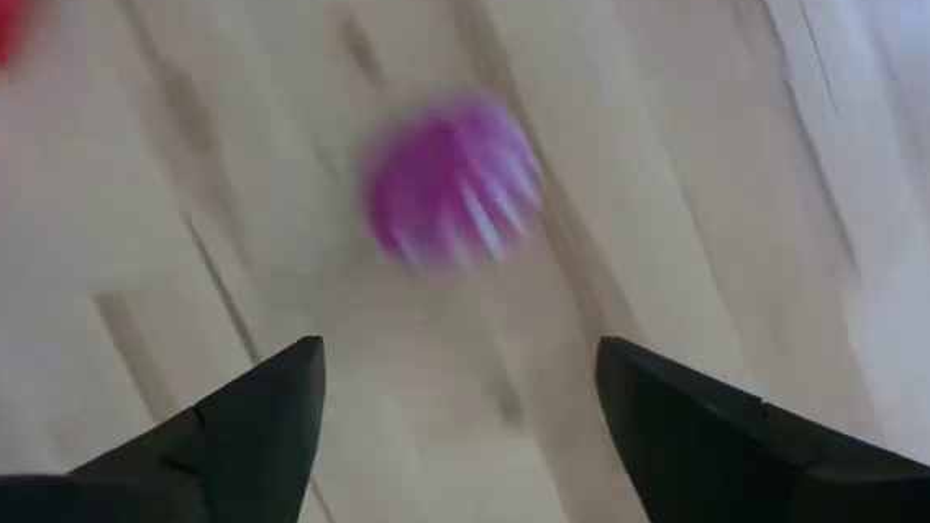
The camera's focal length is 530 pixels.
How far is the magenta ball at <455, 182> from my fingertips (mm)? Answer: 95 mm
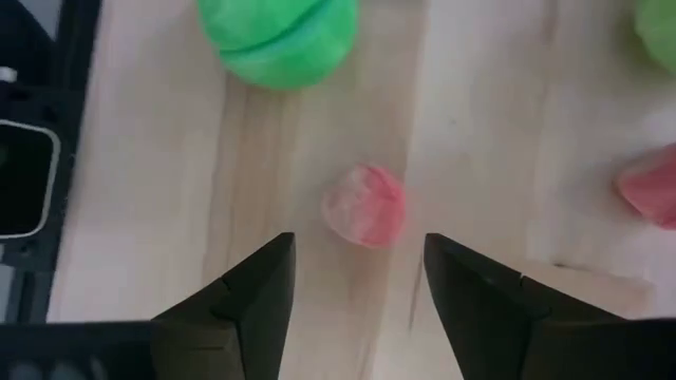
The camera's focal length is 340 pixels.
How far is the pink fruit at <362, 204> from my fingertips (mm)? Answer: 23 mm
